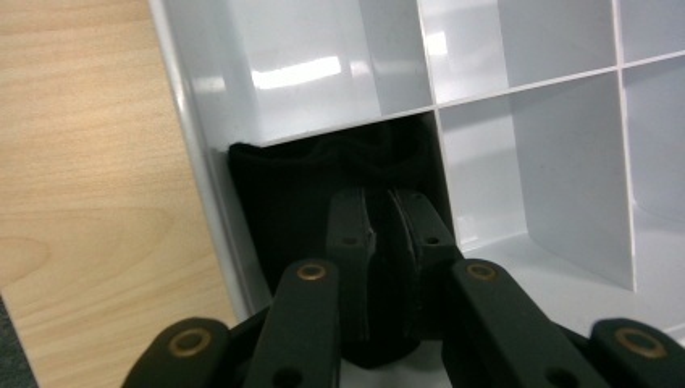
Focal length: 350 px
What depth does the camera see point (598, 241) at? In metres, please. 0.131
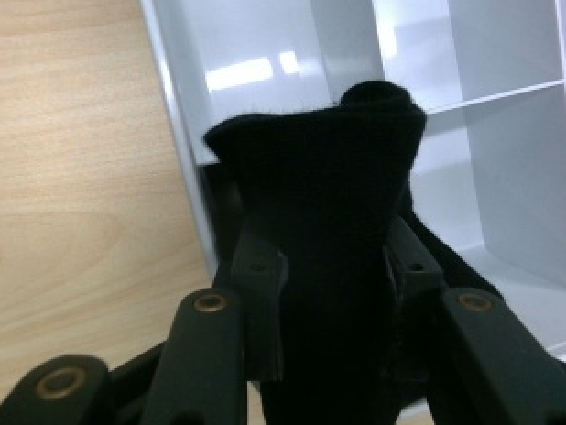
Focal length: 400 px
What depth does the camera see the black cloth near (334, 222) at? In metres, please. 0.079
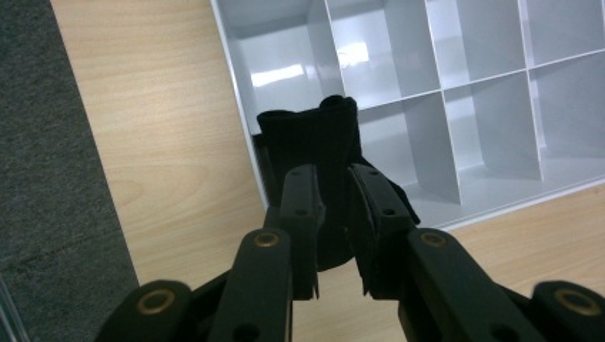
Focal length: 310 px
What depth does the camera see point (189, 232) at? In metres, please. 0.233
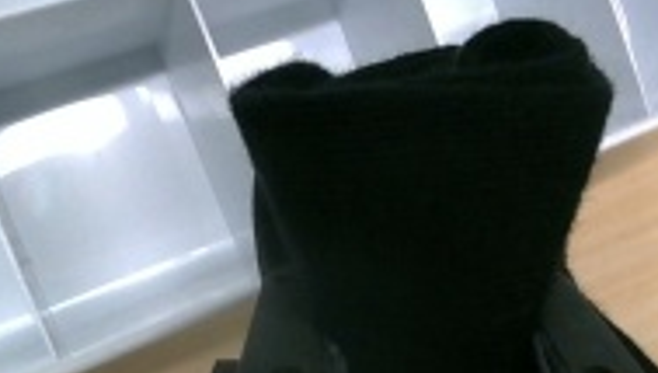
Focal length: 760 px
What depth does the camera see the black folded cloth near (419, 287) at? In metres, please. 0.078
